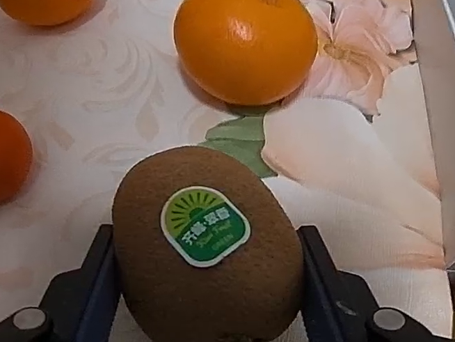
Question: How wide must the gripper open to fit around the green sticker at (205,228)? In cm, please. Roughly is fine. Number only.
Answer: 2

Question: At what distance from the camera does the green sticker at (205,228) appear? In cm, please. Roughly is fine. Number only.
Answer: 10

